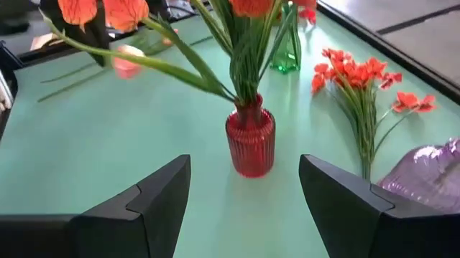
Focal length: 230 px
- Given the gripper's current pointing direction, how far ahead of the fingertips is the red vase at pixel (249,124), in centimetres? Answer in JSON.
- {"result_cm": 15}
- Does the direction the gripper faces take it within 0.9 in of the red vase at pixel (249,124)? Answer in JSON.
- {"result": false}
